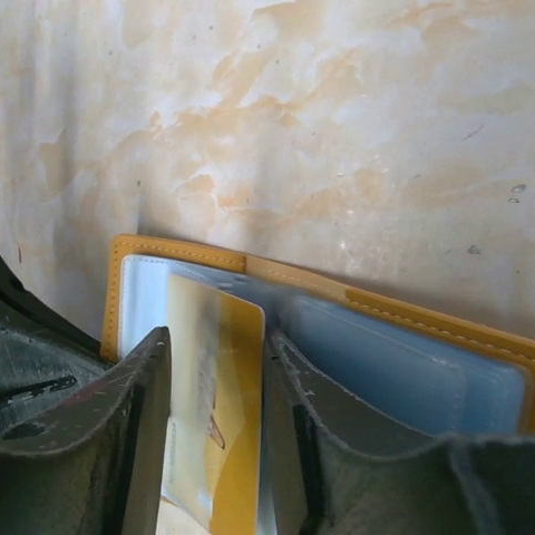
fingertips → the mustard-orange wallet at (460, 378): 2.8 in
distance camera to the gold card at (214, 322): 5.7 in
